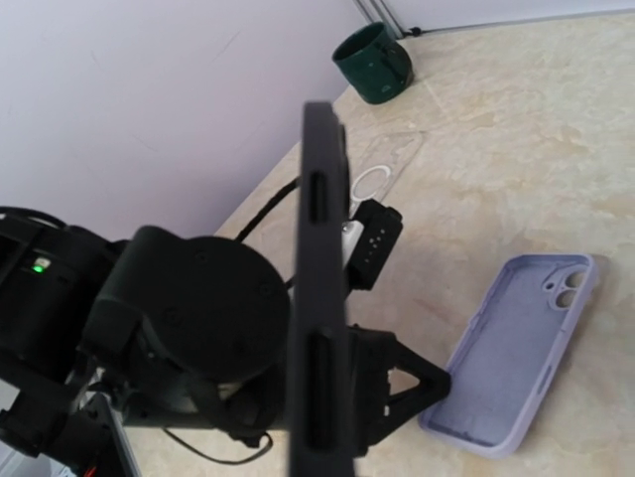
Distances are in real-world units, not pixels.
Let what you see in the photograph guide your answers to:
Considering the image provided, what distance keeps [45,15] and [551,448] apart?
734mm

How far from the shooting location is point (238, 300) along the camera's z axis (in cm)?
18.4

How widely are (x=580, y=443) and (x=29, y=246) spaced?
1.031 ft

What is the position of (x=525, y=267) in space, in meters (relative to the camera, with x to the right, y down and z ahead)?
(0.157, 0.021, 0.357)

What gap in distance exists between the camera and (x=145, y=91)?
27.45 inches

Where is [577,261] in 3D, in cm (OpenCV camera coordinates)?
(18.4, 1.6, 32.6)

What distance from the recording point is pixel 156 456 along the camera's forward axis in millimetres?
480

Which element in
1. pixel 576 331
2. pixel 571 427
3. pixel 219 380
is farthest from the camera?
pixel 576 331

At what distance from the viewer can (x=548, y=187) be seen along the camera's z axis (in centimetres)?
39.9

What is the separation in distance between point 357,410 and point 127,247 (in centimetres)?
14.0

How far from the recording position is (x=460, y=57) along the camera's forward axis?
2.115 feet

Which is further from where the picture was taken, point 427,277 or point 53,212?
point 53,212

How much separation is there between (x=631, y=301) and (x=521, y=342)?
7.6 cm

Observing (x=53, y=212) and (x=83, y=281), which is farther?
(x=53, y=212)

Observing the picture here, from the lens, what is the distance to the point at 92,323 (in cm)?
18.3

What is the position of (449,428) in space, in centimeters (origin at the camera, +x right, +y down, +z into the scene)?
(8.7, 12.0, 30.3)

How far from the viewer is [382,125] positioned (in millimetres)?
649

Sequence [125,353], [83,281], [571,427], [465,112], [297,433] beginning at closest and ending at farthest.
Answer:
[297,433]
[125,353]
[83,281]
[571,427]
[465,112]

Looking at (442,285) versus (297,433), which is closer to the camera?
(297,433)

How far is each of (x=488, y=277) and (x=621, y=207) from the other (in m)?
0.114

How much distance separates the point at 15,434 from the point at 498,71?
0.666 metres

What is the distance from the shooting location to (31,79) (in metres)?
0.611

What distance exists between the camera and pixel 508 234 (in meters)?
0.394
